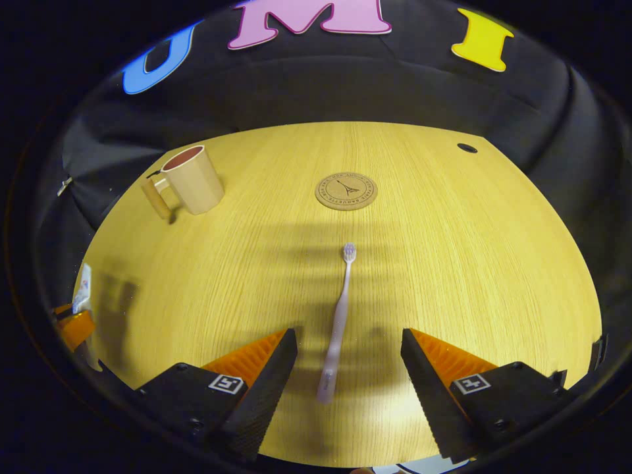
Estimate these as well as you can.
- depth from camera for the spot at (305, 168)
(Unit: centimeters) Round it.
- Maybe 37 cm.
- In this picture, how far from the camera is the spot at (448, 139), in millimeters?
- I'd say 411 mm.
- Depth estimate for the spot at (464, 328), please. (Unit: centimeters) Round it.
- It's 16 cm away.
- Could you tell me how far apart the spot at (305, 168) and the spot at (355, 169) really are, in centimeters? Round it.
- Close to 9 cm.
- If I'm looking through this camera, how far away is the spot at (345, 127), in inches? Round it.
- The camera is 19 in from the spot at (345, 127).
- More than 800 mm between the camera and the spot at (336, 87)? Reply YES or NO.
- NO.
